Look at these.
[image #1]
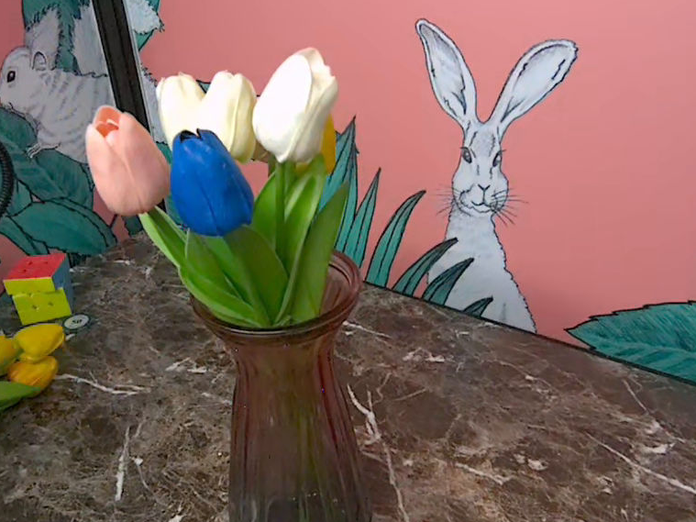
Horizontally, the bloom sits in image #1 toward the left.
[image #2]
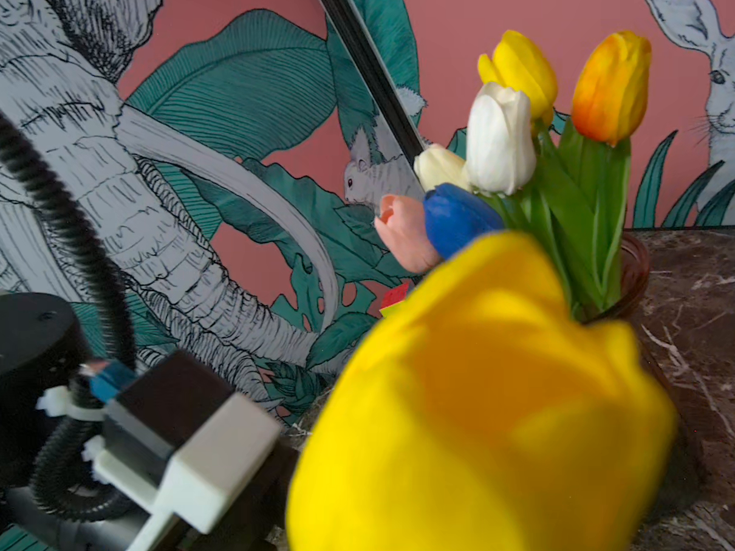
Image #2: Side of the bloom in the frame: right.
